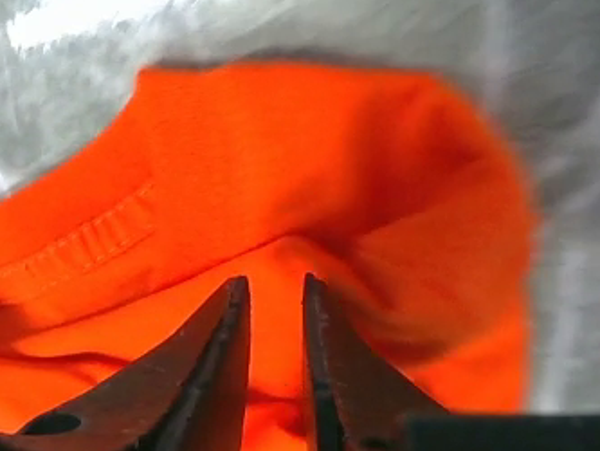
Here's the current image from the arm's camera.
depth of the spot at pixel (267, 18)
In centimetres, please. About 15.1 centimetres.
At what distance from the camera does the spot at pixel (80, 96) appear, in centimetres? About 16.9 centimetres.
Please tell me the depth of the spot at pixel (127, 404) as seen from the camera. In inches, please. About 3.3 inches.
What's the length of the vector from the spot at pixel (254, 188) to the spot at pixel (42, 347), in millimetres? About 77 millimetres.
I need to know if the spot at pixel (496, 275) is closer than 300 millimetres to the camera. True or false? True.
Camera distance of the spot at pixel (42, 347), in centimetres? About 18.9 centimetres.
